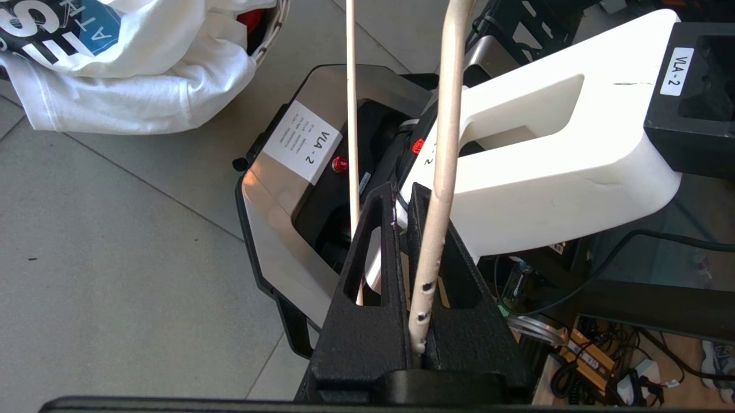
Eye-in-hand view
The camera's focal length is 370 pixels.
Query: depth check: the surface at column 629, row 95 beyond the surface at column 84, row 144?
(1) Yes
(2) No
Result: 2
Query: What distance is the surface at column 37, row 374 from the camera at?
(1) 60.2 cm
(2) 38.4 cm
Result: 1
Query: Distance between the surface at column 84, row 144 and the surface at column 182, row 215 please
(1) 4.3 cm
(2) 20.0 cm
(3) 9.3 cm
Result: 2
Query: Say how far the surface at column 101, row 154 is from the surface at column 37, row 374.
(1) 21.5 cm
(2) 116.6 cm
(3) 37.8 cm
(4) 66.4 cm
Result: 3
